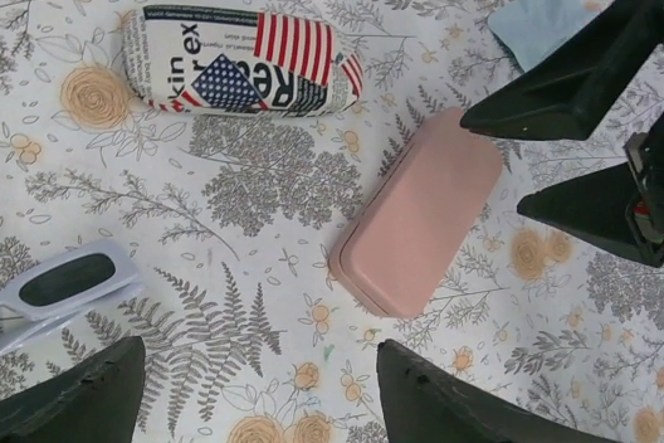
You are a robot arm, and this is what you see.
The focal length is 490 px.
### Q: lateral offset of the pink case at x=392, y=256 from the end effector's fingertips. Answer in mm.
87 mm to the right

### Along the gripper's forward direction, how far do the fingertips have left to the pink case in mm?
approximately 148 mm

